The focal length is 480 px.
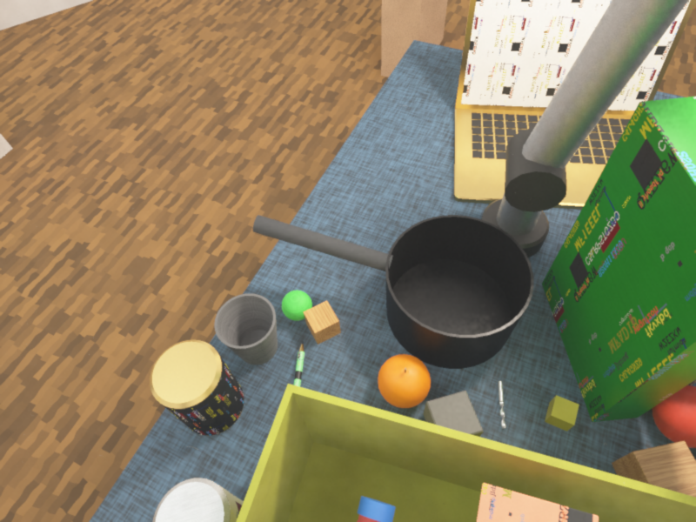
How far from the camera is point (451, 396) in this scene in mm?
527

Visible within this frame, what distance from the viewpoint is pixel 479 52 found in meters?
0.779

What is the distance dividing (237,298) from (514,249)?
34.2 centimetres

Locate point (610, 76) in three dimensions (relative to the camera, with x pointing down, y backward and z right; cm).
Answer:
(-17.2, -44.8, 24.5)

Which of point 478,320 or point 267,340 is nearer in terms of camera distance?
point 267,340

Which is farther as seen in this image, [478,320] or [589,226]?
[478,320]

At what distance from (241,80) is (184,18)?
2.195 feet

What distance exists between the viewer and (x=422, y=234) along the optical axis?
0.624m

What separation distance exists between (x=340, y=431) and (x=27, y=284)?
1563 mm

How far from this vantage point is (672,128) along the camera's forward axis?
38.8 centimetres

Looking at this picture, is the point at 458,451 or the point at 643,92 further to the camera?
the point at 643,92

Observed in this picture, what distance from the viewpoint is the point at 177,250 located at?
5.440 feet

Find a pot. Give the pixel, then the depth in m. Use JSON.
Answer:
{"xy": [439, 284], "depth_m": 0.656}

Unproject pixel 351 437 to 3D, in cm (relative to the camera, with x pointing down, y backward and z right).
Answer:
(17.6, -47.9, 0.4)

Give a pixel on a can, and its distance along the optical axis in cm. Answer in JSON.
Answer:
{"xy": [197, 387], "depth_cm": 48.1}

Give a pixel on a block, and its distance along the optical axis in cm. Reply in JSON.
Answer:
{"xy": [453, 413], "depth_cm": 51.6}

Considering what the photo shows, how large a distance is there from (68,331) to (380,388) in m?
1.321

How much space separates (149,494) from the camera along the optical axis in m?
0.529

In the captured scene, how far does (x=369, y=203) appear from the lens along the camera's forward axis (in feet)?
2.464

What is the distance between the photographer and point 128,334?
58.39 inches
